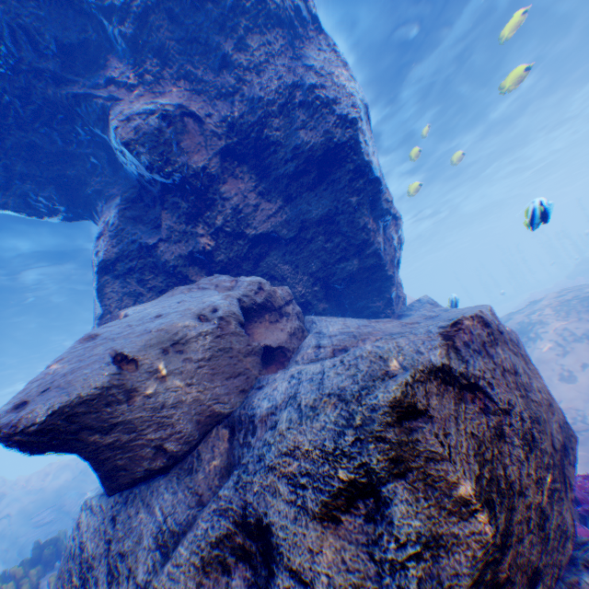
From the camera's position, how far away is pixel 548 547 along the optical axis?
192 centimetres

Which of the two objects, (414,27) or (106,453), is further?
(414,27)

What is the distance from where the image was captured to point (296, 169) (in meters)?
5.42

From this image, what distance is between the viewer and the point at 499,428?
2.01 metres

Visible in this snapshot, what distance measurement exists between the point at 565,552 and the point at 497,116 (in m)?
24.5

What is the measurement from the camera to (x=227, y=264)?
221 inches

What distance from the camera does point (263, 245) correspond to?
19.0ft

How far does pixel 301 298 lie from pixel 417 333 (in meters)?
3.50

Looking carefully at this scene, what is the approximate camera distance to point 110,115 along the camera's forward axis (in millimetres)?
4844

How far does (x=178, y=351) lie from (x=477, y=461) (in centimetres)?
283

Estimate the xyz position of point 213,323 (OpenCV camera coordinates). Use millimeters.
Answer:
(-975, 351, 3566)

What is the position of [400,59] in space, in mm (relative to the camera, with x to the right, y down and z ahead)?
(4247, -9394, 11766)

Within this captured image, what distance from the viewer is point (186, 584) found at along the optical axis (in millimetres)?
1807

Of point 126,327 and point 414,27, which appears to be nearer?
point 126,327

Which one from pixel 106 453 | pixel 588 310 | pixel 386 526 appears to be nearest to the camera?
pixel 386 526

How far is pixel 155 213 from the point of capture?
208 inches

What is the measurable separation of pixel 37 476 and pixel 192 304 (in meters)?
21.7

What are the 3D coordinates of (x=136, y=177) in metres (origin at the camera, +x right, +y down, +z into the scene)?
(-2.69, -2.00, 5.01)

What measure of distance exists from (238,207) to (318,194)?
1.55m

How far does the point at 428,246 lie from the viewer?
49562 mm

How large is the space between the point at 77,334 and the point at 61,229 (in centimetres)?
1417

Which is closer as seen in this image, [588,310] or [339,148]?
[339,148]

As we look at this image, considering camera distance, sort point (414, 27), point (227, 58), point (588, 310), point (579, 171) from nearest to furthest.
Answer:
point (227, 58)
point (588, 310)
point (414, 27)
point (579, 171)
